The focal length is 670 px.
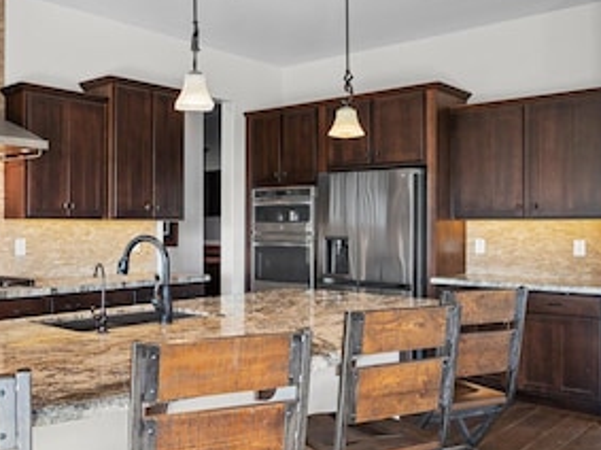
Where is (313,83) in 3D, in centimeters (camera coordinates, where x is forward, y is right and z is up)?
(670, 11, 142)

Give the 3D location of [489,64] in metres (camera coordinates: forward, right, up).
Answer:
(5.67, 1.53, 1.32)

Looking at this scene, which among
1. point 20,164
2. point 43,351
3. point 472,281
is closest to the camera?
point 43,351

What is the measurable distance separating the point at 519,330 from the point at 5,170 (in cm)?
355

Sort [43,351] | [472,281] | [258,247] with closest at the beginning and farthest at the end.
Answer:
1. [43,351]
2. [472,281]
3. [258,247]

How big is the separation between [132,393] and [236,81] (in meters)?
5.30

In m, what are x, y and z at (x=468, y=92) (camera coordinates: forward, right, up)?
(5.74, 1.38, 1.11)

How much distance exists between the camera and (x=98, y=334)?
2.26 metres

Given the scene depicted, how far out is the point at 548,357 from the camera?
483cm

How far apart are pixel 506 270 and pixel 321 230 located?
1.52 metres

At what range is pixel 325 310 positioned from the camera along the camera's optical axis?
295 centimetres

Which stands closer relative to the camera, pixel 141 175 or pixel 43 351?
pixel 43 351

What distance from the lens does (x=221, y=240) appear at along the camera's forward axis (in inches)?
254

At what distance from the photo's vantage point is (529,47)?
5478mm

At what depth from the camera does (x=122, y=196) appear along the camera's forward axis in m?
4.85

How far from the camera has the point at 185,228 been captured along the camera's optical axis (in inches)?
256

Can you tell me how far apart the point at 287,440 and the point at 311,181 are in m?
4.45

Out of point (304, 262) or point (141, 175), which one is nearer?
point (141, 175)

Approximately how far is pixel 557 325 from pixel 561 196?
0.94 meters

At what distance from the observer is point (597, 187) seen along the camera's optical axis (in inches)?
192

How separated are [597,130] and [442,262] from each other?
1.43 meters

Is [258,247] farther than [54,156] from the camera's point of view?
Yes

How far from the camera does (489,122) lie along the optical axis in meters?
5.36
